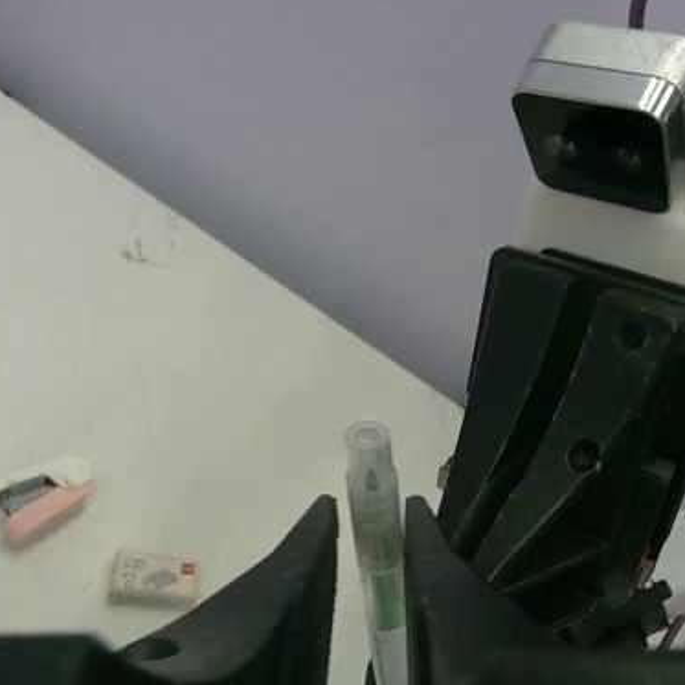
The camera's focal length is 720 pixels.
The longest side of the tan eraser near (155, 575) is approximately 2 inches.
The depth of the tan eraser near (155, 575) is 18 inches.
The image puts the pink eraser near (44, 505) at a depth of 18 inches.
